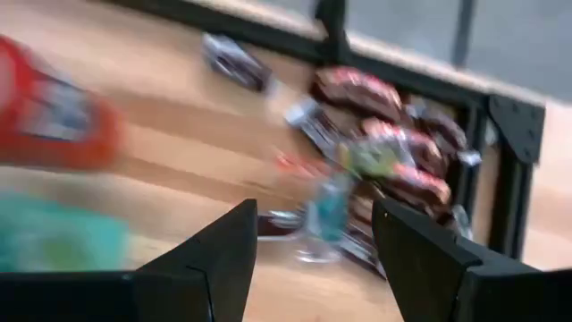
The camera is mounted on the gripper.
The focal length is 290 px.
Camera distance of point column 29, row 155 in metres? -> 0.156 m
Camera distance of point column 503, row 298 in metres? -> 0.049 m
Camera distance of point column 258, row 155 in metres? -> 0.260 m
